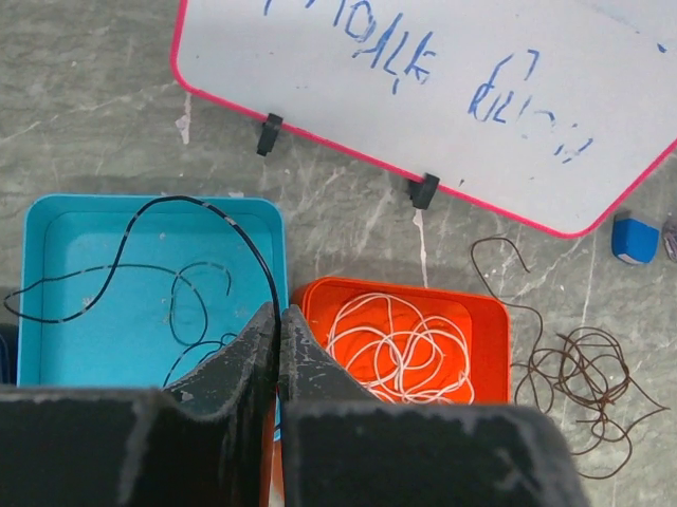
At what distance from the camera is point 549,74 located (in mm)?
370

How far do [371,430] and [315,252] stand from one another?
386 millimetres

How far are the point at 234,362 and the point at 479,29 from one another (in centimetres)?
34.5

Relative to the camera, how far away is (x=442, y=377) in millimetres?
434

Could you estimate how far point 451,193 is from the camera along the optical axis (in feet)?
1.438

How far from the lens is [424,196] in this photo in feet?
1.386

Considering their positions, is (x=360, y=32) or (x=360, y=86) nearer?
(x=360, y=32)

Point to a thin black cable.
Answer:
[182, 198]

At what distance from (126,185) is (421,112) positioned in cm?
25.6

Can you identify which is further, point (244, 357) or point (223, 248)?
point (223, 248)

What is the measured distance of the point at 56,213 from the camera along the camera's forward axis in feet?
1.103

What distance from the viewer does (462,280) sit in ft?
1.525

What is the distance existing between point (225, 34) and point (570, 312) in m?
0.434

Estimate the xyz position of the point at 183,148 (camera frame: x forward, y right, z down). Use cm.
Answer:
(39.3, -13.7, -9.3)

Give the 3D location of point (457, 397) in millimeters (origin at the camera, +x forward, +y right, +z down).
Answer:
(433, 109, 134)

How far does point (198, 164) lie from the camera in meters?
0.395

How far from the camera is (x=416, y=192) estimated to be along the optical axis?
430 millimetres

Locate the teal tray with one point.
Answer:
(43,211)

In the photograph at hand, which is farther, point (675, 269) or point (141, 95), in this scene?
point (675, 269)
